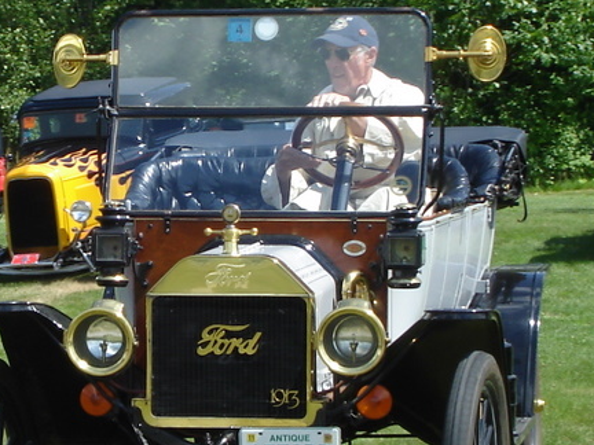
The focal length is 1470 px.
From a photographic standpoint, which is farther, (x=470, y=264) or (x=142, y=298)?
(x=470, y=264)

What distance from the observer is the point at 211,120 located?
5.70 metres

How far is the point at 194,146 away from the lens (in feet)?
18.5

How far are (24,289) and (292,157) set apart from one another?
9.02 m

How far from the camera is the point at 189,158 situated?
563 centimetres

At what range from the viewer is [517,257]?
45.5 ft

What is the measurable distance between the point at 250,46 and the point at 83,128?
1059cm

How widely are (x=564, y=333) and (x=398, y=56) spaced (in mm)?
4992

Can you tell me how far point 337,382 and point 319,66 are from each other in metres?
1.35

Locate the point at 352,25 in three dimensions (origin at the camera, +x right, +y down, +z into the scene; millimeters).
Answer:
(216, -764, 5731)

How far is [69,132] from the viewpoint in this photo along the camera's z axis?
16177 mm

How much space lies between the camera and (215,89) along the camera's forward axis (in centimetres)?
571

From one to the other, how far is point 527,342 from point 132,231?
1.78 meters

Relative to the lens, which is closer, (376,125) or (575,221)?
(376,125)

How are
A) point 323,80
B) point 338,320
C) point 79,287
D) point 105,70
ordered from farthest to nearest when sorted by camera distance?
point 105,70, point 79,287, point 323,80, point 338,320

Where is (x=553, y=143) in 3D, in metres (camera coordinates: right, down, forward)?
(4.17, -1.29, 23.85)

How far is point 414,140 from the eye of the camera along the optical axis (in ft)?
18.0

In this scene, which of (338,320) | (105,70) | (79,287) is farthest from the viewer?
(105,70)

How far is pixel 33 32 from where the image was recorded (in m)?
30.8

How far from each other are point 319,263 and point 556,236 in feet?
34.0

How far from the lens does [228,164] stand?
18.2ft

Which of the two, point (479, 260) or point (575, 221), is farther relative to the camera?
point (575, 221)

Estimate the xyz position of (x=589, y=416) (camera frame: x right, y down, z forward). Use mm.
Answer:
(1539, 1025, 7673)
